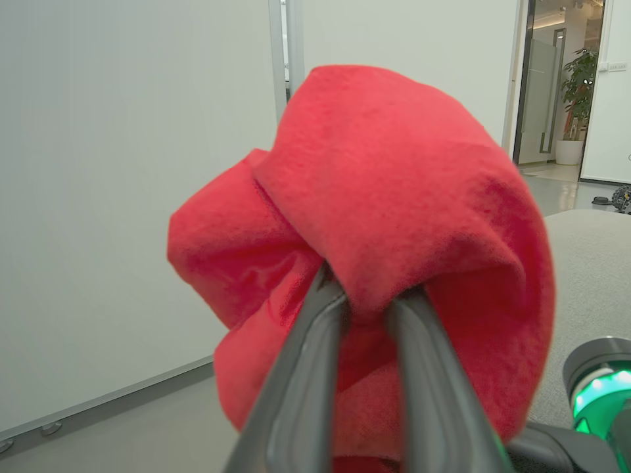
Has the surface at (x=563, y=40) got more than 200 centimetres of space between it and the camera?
yes
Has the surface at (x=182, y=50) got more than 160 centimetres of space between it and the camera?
no
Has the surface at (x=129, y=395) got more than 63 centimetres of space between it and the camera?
yes
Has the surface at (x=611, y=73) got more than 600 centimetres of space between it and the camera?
no
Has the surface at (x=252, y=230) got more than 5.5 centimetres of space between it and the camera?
yes
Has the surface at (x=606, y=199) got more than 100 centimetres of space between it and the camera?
yes
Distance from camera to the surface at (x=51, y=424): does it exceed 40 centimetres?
yes
